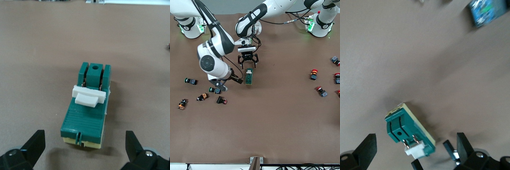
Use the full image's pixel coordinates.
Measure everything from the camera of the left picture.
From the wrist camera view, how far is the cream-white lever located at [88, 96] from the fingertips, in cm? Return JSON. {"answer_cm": 5.2}
